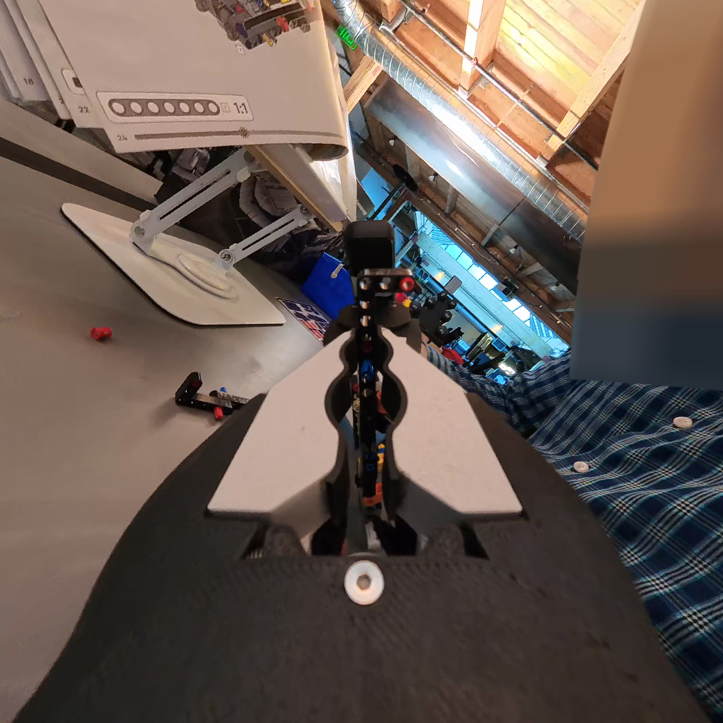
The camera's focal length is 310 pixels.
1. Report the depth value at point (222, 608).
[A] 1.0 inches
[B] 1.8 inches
B
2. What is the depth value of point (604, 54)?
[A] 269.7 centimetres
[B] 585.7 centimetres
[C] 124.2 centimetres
A
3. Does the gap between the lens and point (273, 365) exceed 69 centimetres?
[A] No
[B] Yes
A
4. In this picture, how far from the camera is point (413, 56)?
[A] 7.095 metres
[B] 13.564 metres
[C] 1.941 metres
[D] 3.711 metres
D
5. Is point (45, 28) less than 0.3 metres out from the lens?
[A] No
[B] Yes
B
